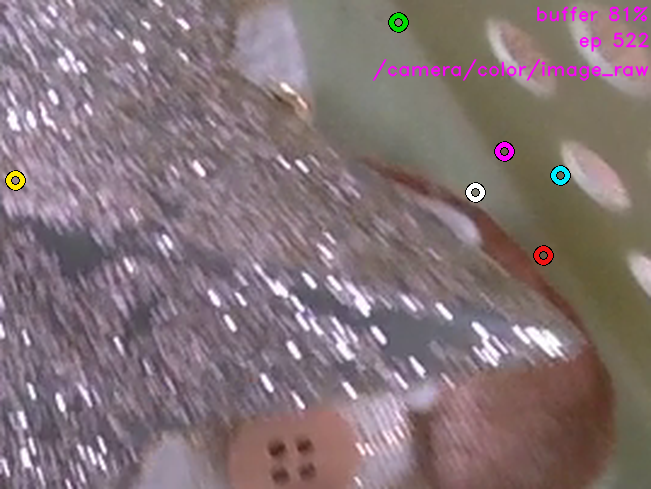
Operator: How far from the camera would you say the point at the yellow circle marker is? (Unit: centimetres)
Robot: 7.3
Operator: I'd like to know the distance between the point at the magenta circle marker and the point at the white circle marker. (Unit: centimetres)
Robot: 0.6
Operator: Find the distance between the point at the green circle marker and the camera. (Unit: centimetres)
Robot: 11.9
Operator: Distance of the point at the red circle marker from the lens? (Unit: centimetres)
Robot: 12.8
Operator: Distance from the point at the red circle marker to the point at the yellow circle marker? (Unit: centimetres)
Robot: 7.5
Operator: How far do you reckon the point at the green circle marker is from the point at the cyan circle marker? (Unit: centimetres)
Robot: 2.6
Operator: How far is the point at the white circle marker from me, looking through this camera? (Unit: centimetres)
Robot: 12.5
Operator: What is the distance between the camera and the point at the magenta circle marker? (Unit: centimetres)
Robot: 12.2
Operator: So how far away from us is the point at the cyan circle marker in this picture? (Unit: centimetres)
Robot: 11.8
